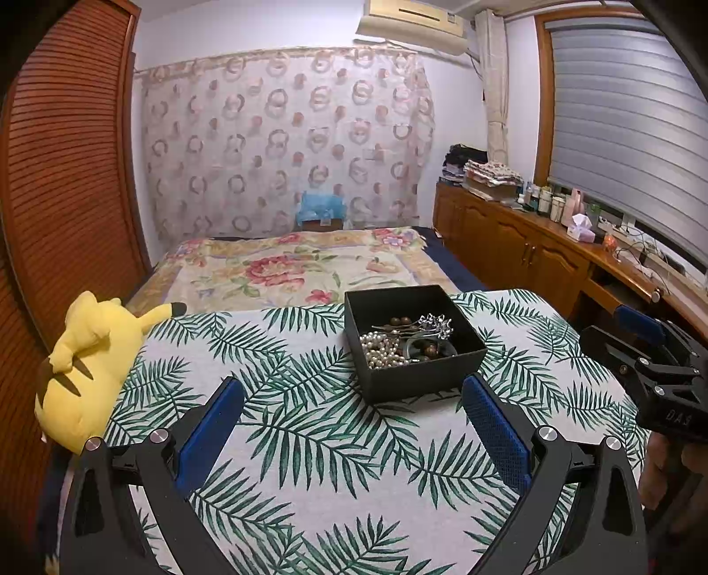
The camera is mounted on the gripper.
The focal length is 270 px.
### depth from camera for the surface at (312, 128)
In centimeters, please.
about 170.5 cm

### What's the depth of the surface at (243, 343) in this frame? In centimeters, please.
about 32.8 cm

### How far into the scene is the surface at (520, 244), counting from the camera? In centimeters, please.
about 133.1 cm

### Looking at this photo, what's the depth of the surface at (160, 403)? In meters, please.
about 0.237 m

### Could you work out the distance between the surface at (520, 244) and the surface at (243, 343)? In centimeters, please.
about 153.3 cm

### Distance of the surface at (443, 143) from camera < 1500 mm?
nope

